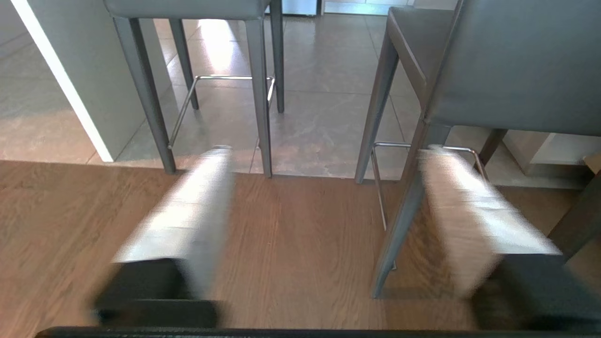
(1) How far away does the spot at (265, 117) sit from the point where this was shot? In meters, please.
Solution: 0.890 m.
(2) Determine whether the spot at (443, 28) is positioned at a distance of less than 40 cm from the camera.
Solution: Nope.
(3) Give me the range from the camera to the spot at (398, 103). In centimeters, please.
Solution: 142.7 cm.
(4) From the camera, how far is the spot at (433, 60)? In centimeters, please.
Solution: 48.3 cm.
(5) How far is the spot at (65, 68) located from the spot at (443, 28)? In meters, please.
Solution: 0.975 m.
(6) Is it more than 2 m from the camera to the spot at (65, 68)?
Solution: Nope.
